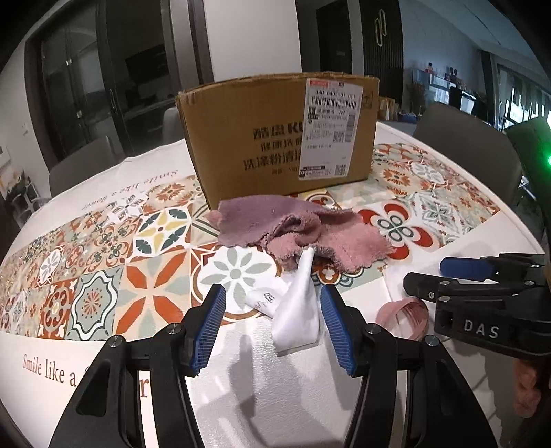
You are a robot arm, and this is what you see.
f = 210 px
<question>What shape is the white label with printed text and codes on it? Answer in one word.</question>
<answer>Rectangular</answer>
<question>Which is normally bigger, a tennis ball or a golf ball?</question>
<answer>A tennis ball is normally bigger than a golf ball.</answer>
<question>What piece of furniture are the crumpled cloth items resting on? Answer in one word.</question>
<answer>Table</answer>
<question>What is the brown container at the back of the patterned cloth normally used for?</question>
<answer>It is normally used for packing, storing or shipping things.</answer>
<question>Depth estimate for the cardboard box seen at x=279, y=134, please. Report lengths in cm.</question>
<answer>20.7 centimeters</answer>
